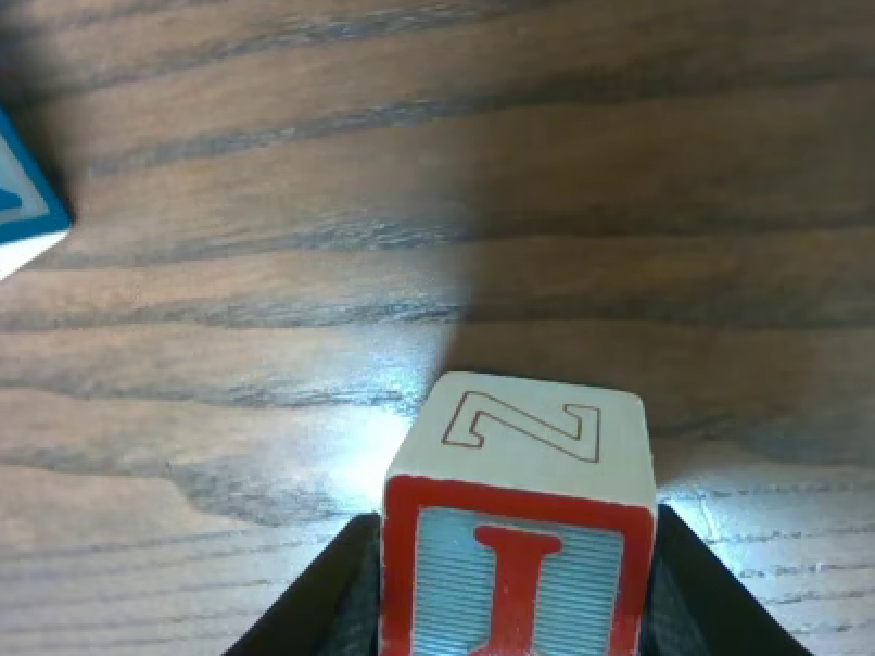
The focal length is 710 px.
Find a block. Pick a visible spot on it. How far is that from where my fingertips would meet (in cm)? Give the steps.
Where the fingertips would meet: at (497, 566), depth: about 9.5 cm
Block: at (517, 539), depth: about 7.5 cm
Forward = object depth - fingertip depth = 7.5 - 9.5 = -2.0 cm
Right of the fingertips: about 0.2 cm
Down from the fingertips: about -1.0 cm
Straight-line distance = sqrt(forward^2 + right^2 + down^2) = sqrt((-2.0)^2 + 0.2^2 + (-1.0)^2) = 2.2 cm
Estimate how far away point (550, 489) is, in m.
0.075
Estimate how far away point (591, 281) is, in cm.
9.9
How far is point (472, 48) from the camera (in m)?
0.093
